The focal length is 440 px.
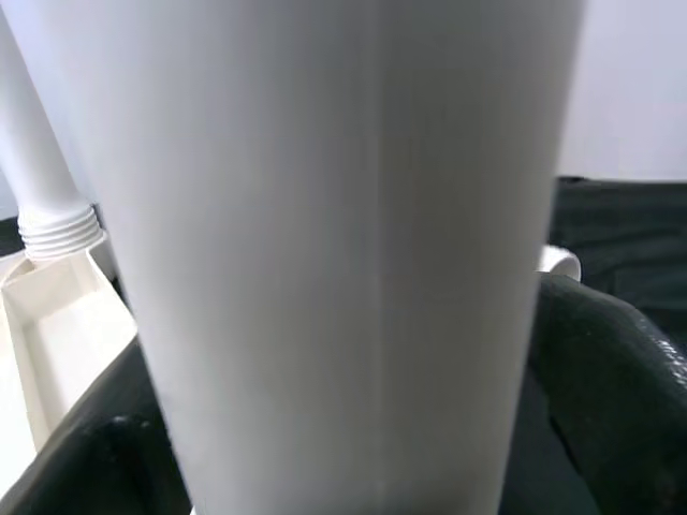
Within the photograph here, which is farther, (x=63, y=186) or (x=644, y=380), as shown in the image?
(x=63, y=186)

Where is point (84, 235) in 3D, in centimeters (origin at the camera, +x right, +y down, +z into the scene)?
(-19.1, -1.1, 32.0)

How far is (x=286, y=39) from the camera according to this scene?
0.039 metres

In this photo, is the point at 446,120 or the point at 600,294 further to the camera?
the point at 600,294

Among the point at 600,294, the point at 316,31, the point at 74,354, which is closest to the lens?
the point at 316,31

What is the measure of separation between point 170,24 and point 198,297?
0.029 meters

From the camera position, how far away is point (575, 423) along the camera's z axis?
66 millimetres

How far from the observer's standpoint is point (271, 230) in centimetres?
4.6

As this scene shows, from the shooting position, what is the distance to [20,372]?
237 millimetres

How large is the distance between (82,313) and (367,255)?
31.0 centimetres

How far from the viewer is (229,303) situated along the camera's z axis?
0.050 metres

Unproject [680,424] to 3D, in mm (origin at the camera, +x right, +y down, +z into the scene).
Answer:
(42, 22, 54)

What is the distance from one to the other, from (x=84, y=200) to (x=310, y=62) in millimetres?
351

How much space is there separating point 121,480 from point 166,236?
0.110 ft

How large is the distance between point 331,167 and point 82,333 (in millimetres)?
291

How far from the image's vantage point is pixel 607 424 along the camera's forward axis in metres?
0.062

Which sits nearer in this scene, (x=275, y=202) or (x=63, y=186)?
(x=275, y=202)

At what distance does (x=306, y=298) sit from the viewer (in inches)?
1.93

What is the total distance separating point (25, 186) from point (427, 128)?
35.3 centimetres

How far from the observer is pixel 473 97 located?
0.145 ft

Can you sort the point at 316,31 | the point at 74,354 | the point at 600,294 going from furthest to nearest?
the point at 74,354 → the point at 600,294 → the point at 316,31

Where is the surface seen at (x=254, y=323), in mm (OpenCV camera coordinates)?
(-10, 8, 51)

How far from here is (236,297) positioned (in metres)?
0.049
